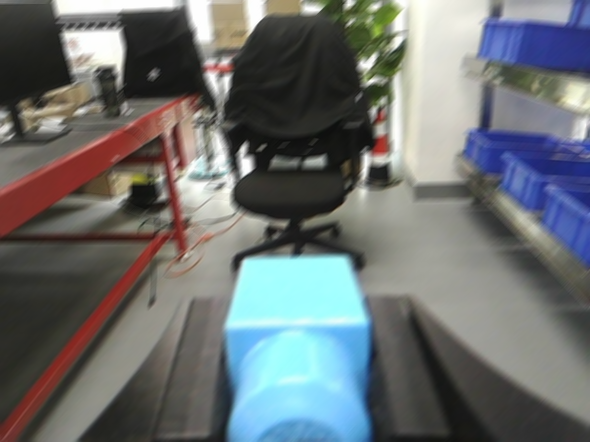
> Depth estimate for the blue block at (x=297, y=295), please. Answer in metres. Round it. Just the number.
0.1
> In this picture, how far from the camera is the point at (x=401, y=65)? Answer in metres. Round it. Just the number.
3.0
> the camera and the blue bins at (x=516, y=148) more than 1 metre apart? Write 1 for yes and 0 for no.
1
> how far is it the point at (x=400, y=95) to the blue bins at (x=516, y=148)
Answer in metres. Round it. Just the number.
1.2
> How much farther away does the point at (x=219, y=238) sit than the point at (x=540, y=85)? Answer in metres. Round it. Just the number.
0.9
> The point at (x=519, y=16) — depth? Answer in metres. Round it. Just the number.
2.2
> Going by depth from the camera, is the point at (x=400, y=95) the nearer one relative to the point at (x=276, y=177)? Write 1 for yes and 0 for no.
0
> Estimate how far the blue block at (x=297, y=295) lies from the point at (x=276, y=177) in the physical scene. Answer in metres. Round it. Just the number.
2.0
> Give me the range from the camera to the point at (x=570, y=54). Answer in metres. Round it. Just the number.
1.7
